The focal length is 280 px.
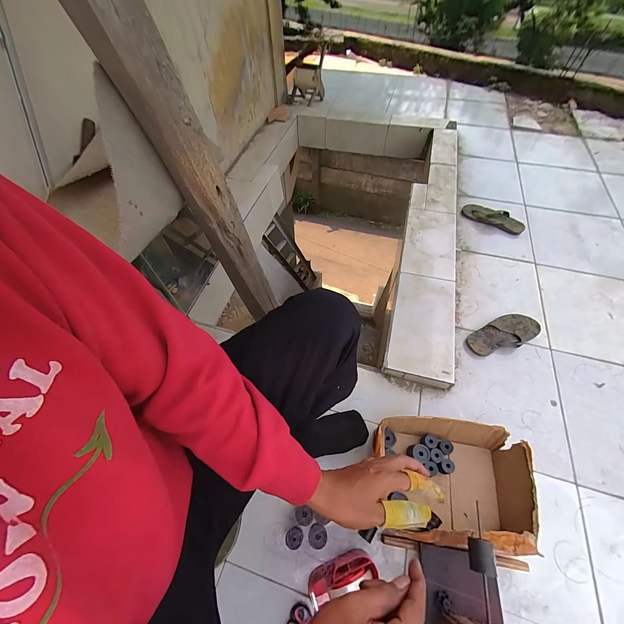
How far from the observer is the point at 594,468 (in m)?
0.725

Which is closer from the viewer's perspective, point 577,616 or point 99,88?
point 99,88

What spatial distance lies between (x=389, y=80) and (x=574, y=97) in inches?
49.26

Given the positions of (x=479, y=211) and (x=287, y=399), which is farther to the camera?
(x=479, y=211)

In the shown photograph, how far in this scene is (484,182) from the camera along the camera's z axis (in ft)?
4.548

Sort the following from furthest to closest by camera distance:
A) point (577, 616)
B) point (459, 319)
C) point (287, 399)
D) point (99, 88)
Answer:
point (459, 319) → point (577, 616) → point (99, 88) → point (287, 399)

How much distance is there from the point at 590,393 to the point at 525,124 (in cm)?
168.3

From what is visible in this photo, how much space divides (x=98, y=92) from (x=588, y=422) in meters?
1.389

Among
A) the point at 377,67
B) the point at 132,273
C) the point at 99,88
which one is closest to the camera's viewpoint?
the point at 132,273

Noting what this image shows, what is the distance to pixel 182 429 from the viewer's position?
1.108 feet

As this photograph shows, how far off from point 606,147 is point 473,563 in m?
2.147

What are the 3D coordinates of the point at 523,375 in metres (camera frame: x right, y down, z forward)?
(0.657, 0.199, 0.875)

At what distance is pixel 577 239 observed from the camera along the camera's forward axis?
1167 millimetres

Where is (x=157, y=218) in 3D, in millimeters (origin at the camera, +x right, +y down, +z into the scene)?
(-340, -206, 620)

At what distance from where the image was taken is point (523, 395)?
83.8cm

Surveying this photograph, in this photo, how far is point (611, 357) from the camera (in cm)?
89.6

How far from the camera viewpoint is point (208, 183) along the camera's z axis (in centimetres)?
67.2

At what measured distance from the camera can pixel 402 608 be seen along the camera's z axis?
0.284 meters

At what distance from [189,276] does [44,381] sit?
0.910 m

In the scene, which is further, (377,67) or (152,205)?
(377,67)

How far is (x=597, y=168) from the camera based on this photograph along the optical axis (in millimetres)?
1458

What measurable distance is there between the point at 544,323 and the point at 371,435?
0.713 m

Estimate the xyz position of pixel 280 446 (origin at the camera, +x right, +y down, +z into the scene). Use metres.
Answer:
(-0.040, 0.170, 0.355)
